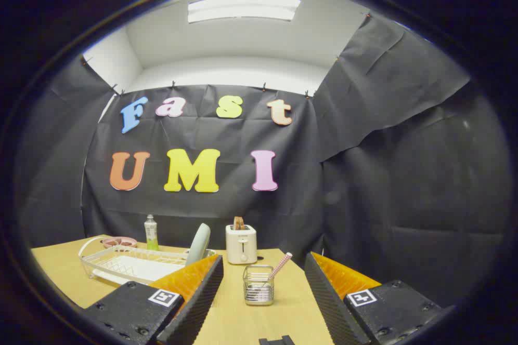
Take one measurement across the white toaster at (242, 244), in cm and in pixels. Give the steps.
Real size: about 12.3 cm
Opposite edges: (225, 244), (256, 244)
Size in pixels = 256 - 225 = 31 px
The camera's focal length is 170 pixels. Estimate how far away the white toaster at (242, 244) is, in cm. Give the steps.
Depth = focal length * real size / size in pixels = 170 * 12.3 / 31 = 67.5 cm
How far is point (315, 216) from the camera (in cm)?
111.1
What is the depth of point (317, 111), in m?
1.158
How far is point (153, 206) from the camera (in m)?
0.853
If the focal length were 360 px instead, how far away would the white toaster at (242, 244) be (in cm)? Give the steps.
Depth = focal length * real size / size in pixels = 360 * 12.3 / 31 = 142.8 cm
